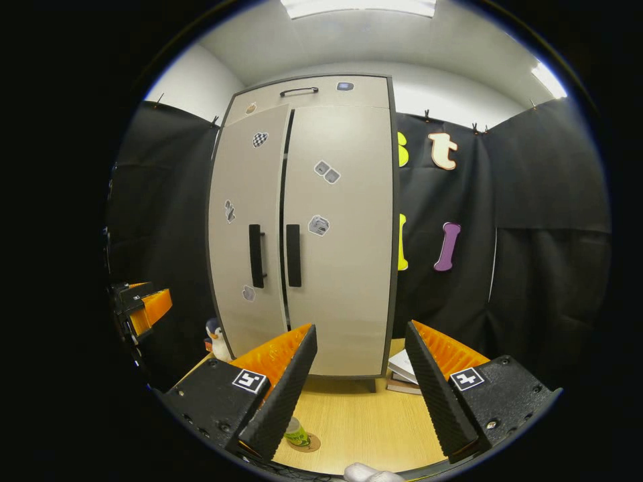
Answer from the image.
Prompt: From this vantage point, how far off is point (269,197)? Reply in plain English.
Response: Along the camera's viewing axis, point (269,197) is 17.0 inches out.

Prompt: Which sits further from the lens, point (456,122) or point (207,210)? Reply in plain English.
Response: Of the two, point (207,210) and point (456,122), the farther is point (456,122).

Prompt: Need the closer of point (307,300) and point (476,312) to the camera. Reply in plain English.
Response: Between point (307,300) and point (476,312), the one more in the foreground is point (307,300).

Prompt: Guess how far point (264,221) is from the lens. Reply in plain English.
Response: From the lens, point (264,221) is about 17.1 inches away.

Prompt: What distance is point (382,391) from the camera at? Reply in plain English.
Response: Along the camera's viewing axis, point (382,391) is 17.5 inches out.

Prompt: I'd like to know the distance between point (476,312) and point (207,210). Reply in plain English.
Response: The direct distance between point (476,312) and point (207,210) works out to 59.1 inches.

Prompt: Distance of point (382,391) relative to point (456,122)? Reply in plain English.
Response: distance from point (456,122) to point (382,391) is roughly 70.7 inches

